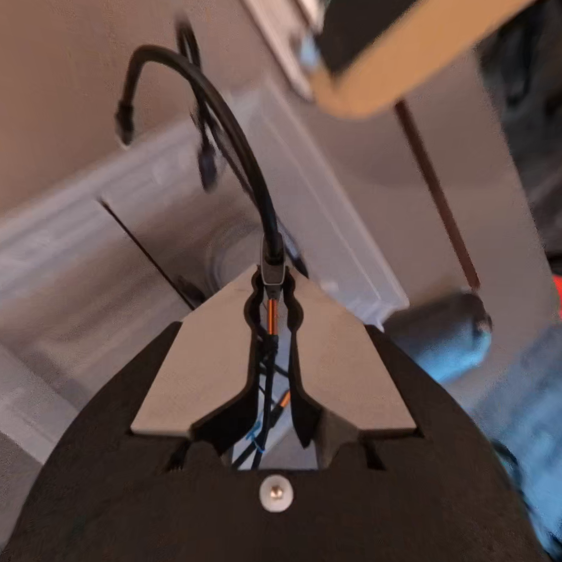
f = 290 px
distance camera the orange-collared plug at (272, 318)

12.6cm

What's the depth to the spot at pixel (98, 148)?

25.8cm

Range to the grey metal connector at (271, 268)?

11.6cm

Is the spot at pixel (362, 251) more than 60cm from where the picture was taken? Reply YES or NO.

NO

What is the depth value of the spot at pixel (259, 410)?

27.1cm

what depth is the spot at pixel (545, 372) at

175.4cm

